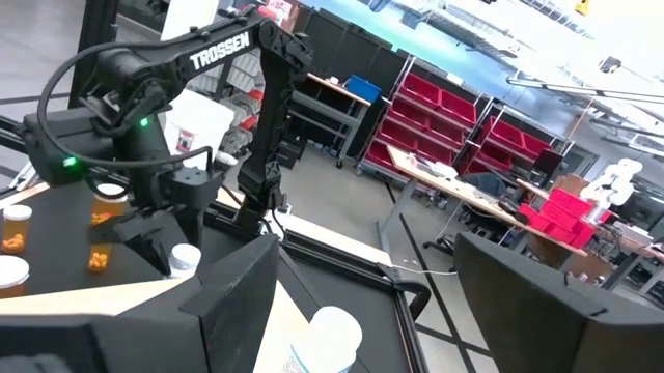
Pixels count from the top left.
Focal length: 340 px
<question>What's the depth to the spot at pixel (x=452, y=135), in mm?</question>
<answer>4510 mm</answer>
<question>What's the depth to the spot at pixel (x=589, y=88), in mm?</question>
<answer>4511 mm</answer>
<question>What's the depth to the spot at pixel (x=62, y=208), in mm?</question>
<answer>556 mm</answer>
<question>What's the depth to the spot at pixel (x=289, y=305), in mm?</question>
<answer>371 mm</answer>
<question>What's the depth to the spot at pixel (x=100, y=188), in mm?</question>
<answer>534 mm</answer>
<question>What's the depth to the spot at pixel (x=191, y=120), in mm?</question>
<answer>2226 mm</answer>
